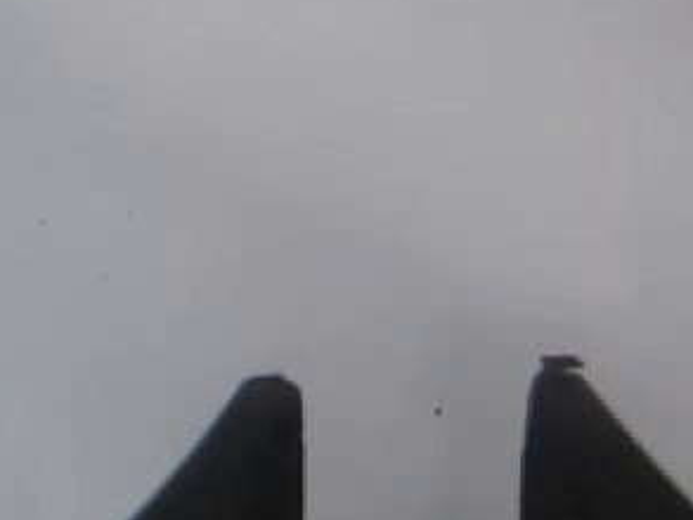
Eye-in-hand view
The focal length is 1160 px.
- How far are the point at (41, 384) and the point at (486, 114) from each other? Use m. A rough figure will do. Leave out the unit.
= 0.13
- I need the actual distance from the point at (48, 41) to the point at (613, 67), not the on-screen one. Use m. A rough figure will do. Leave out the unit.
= 0.15
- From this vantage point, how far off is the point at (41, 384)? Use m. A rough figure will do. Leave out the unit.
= 0.31
